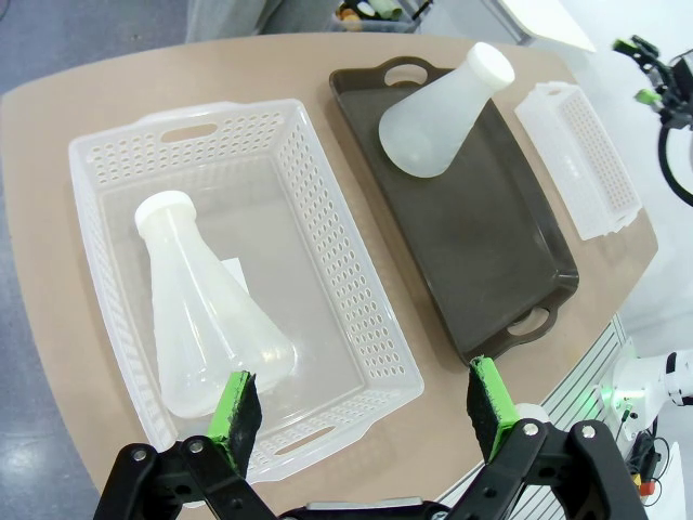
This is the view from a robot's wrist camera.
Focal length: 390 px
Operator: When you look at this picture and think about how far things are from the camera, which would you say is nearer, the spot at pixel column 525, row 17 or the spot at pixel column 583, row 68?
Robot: The spot at pixel column 525, row 17
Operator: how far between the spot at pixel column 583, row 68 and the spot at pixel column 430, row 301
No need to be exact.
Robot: 146 cm
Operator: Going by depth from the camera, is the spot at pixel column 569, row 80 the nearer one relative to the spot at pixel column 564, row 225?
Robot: Nope
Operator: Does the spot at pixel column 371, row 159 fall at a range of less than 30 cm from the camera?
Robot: Nope
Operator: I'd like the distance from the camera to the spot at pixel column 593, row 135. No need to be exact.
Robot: 67 cm
